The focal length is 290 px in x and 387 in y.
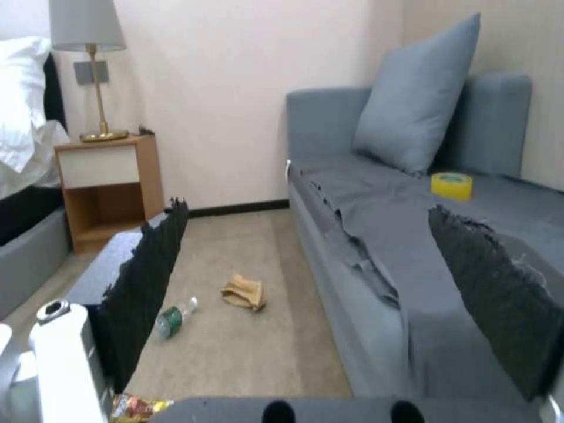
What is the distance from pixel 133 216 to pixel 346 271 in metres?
1.535

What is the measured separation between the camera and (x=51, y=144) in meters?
1.497

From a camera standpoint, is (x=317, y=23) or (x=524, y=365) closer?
(x=524, y=365)

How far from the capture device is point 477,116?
1.103m

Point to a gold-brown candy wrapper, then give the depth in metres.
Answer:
(138, 407), 0.733 metres

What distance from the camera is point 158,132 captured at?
70.39 inches

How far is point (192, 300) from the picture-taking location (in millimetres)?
1069

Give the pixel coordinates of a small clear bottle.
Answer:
(174,318)

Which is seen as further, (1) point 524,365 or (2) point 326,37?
(2) point 326,37

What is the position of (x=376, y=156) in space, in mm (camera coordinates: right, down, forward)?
(466, -208, 1431)

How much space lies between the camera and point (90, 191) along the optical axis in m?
1.663

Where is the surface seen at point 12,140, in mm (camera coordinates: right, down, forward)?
(-1072, -214, 1130)

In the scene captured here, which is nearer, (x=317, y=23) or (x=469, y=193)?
(x=469, y=193)

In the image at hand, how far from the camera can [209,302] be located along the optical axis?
3.673 feet

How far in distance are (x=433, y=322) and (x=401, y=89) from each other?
3.446ft

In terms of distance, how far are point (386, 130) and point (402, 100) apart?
4.53 inches

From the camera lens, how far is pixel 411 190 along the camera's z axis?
0.983 meters

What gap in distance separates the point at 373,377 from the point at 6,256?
1352 mm

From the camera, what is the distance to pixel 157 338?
3.161ft
